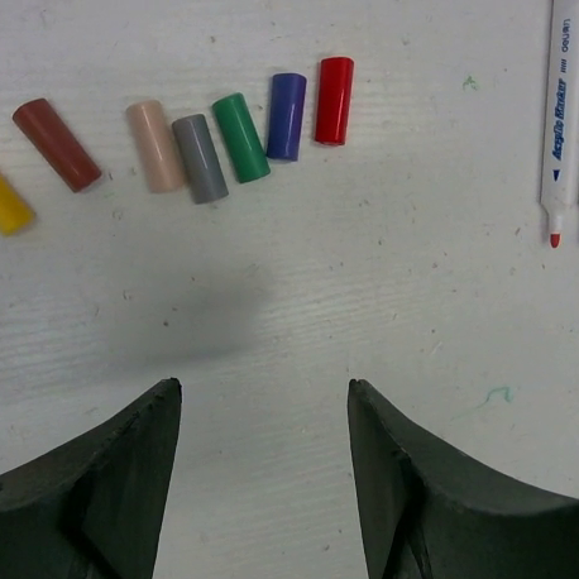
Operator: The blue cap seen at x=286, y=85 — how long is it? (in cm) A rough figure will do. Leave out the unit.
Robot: 3
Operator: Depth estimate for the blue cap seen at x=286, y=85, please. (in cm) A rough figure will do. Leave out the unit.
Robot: 18
